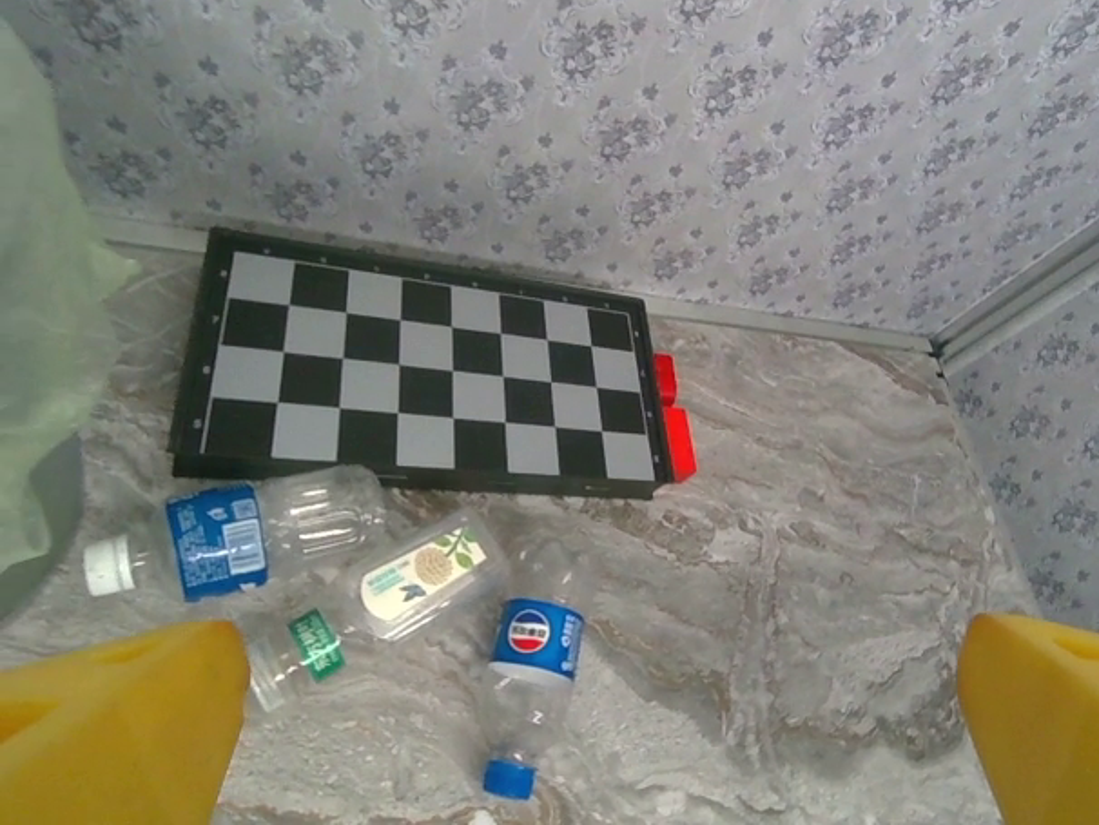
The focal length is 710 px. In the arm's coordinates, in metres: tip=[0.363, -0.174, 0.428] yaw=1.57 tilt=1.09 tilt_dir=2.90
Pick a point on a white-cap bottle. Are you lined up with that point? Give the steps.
White-cap bottle: at (227, 539)
Going straight down, the gripper lands at: (313, 814)
Error right in the picture ≈ -0.079 m
Error up in the picture ≈ 0.130 m
Picture right, in the arm's axes = (cos(yaw), sin(yaw)) = (cos(1.57), sin(1.57)) = (0.001, 1.000)
Picture up, in the arm's axes = (-sin(yaw), cos(yaw)) = (-1.000, 0.001)
Move = error right × picture right + error up × picture up = -0.079 × (0.001, 1.000) + 0.130 × (-1.000, 0.001) = (-0.130, -0.079) m
New position = tip + move = (0.363, -0.174) + (-0.130, -0.079) = (0.233, -0.253) m
Length of the move = √((-0.130)² + (-0.079)²) = 0.152 m
Lined up (within 0.02 m)? 0.152 ≥ 0.02, so no
